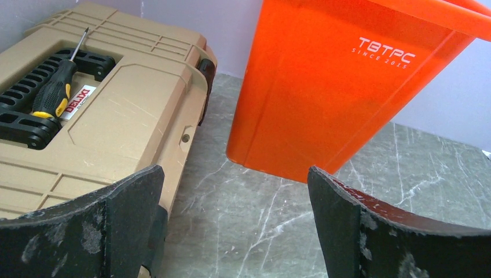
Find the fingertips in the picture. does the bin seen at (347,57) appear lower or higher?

Higher.

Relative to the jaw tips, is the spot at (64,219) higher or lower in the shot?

Lower.

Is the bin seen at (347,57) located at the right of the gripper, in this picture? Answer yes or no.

Yes.

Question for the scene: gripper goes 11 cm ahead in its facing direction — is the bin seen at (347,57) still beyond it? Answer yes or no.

Yes.

